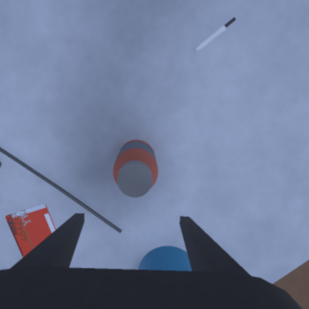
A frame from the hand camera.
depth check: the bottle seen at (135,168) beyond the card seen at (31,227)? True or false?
false

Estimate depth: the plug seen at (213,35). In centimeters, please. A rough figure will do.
The depth is 32 cm.

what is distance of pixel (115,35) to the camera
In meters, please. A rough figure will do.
Maybe 0.32 m.

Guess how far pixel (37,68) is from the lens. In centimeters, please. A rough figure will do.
About 33 cm from the camera.

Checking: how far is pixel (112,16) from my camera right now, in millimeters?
Its depth is about 320 mm.

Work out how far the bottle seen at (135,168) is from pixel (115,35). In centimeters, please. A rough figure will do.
Roughly 16 cm in a straight line.

